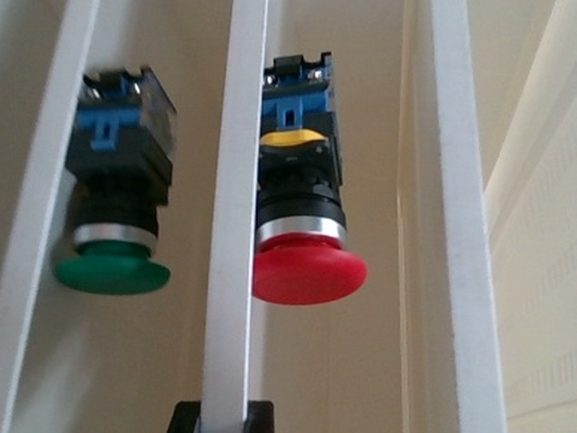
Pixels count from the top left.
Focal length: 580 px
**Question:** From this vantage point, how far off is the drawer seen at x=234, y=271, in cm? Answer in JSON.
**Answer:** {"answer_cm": 15.7}

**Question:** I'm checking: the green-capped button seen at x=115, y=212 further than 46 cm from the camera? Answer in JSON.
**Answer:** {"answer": false}

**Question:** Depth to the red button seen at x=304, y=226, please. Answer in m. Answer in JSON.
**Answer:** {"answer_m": 0.168}

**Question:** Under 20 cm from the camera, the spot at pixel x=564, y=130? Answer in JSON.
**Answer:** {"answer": false}

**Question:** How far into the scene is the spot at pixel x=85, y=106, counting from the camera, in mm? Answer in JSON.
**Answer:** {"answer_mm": 199}

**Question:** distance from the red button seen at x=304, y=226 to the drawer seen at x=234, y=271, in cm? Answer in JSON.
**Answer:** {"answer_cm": 2.5}

